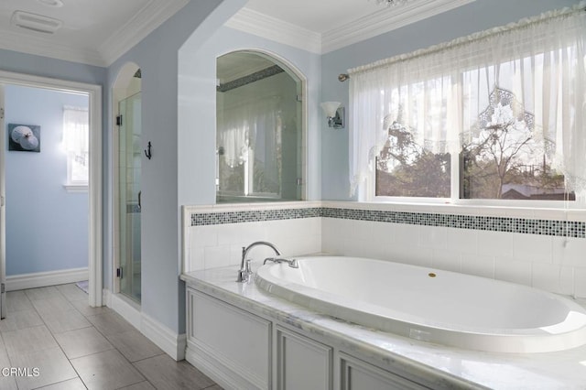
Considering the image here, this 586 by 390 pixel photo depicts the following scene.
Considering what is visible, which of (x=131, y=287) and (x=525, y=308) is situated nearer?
(x=525, y=308)

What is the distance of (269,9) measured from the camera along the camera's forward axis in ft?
9.50

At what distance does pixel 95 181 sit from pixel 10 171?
131 cm

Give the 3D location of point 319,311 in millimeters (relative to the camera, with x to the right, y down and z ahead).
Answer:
(120, 536, 1838)

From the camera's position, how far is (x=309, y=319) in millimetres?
1763

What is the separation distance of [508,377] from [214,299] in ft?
5.31

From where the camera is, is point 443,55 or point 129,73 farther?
point 129,73

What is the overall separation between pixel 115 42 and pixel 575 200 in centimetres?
350

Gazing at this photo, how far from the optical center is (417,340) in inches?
59.1

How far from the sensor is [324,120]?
3510 millimetres

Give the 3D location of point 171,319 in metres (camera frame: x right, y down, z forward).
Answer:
(-0.84, 0.87, 2.77)

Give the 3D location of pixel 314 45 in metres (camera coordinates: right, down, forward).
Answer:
(0.19, -1.30, 3.47)

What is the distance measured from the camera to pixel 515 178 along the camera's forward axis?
97.1 inches

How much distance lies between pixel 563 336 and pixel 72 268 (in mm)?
4818

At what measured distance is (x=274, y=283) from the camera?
2.15 m

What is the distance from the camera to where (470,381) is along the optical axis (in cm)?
121

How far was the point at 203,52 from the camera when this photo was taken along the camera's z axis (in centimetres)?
281

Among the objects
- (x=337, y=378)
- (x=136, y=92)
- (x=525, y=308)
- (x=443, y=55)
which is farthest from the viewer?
(x=136, y=92)

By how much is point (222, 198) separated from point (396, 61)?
160cm

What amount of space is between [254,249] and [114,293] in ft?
5.10

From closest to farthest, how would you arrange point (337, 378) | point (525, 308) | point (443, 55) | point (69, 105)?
point (337, 378) → point (525, 308) → point (443, 55) → point (69, 105)

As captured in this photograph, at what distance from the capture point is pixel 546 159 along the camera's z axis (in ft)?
7.59

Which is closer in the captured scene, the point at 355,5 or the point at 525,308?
the point at 525,308
